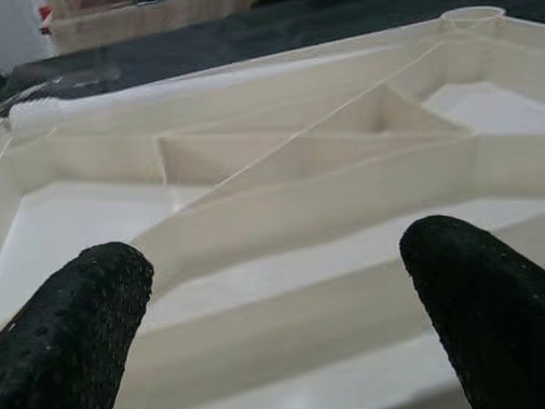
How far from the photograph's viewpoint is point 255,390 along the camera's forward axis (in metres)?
0.14

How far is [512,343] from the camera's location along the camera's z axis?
0.226 ft

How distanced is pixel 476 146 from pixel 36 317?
0.615ft

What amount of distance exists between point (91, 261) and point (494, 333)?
0.07 m

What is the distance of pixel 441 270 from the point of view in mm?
88

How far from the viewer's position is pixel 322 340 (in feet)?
0.47

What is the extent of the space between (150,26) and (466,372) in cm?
102.1

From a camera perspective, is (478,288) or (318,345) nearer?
(478,288)

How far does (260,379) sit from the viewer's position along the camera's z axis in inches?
5.43

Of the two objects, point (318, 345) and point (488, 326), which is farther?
point (318, 345)

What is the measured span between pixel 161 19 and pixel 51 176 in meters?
0.78

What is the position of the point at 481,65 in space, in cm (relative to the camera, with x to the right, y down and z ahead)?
(14.3, -9.5, 31.1)

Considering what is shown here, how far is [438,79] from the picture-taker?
1.031 ft

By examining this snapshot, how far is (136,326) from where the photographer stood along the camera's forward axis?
88 mm

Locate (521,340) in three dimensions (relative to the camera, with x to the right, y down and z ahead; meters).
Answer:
(0.037, 0.020, 0.067)

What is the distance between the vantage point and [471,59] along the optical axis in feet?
1.03

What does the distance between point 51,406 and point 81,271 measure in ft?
0.08

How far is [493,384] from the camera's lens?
0.07m

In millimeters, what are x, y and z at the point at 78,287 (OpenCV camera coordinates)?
(-33, 14, 73)

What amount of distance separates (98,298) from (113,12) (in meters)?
1.01
